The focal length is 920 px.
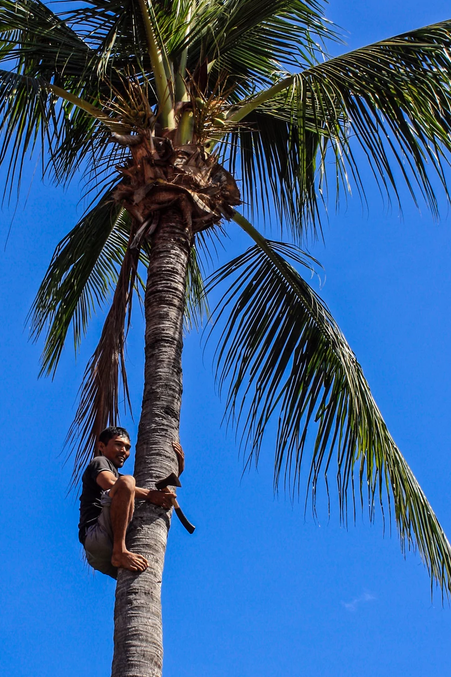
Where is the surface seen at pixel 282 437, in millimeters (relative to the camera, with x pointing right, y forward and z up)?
(432, 6960, -755)

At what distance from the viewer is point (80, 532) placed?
4.89 metres

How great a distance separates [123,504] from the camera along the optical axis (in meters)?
4.57

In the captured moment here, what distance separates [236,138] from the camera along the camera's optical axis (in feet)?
25.1

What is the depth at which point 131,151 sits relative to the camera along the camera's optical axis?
6116mm

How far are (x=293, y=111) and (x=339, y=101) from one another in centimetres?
57

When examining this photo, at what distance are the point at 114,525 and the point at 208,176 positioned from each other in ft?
8.42

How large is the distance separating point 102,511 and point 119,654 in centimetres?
79

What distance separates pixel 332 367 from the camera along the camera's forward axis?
682cm

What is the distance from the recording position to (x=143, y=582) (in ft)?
14.8

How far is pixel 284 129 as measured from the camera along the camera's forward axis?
7375mm

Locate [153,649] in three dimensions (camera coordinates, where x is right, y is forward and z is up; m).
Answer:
(-0.35, 4.34, -1.51)

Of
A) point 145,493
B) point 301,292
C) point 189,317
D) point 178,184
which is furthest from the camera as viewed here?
point 189,317

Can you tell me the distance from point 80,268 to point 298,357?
6.54 ft

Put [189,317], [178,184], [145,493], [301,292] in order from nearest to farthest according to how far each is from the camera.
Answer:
[145,493] < [178,184] < [301,292] < [189,317]

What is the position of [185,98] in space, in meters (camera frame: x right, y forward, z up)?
(-0.27, 6.40, 1.63)

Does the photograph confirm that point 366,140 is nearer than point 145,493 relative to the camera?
No

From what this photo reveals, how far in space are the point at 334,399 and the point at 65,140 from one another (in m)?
2.81

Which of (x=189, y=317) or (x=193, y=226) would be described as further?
(x=189, y=317)

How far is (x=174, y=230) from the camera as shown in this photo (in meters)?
5.94

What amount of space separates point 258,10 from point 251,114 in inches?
34.2

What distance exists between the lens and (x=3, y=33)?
6887 mm

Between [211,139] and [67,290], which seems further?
[67,290]
